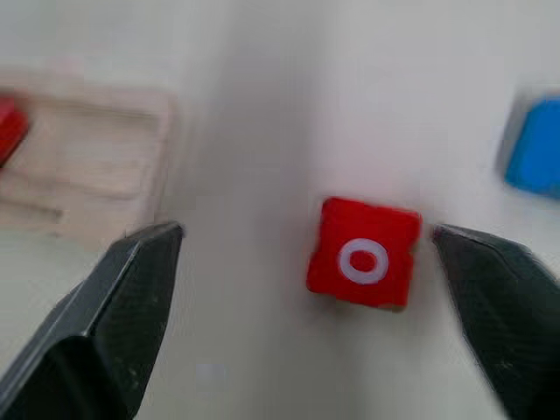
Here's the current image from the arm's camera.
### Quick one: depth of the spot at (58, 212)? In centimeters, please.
12.5

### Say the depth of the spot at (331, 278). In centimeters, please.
10.5

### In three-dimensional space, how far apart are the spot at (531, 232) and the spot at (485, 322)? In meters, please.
0.049

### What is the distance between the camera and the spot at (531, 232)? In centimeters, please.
10.5

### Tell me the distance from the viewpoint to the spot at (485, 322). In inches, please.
2.9

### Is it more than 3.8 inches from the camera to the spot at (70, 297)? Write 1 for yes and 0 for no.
0

